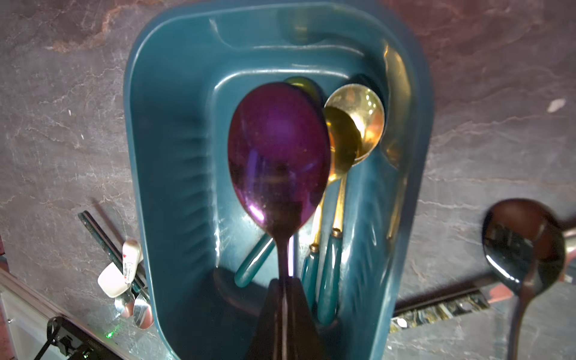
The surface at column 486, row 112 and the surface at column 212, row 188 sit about 214 mm from each other.
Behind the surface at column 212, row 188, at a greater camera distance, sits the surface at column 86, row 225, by 55 mm.
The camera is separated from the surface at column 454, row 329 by 160 mm.
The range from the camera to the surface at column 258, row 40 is 125 mm.
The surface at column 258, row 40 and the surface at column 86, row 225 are 299 mm apart.
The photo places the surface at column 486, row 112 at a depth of 124 mm.
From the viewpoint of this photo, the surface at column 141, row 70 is 125 mm away.
